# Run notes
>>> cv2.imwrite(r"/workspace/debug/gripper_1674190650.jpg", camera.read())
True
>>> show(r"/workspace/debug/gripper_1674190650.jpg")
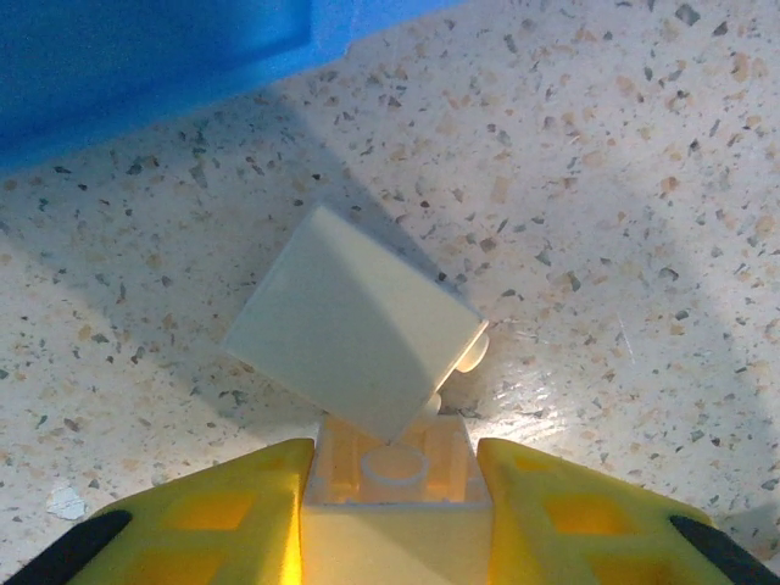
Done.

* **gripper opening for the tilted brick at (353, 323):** 4 cm.
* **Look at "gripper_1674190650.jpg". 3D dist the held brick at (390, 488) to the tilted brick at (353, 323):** 3 cm.
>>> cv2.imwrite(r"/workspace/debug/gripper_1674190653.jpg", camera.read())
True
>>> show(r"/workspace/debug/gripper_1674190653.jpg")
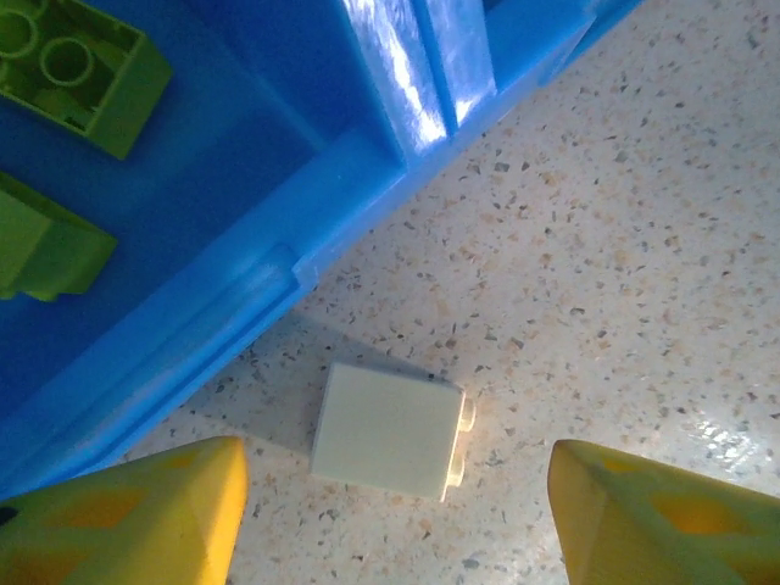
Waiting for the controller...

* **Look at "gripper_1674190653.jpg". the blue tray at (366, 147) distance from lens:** 9 cm.
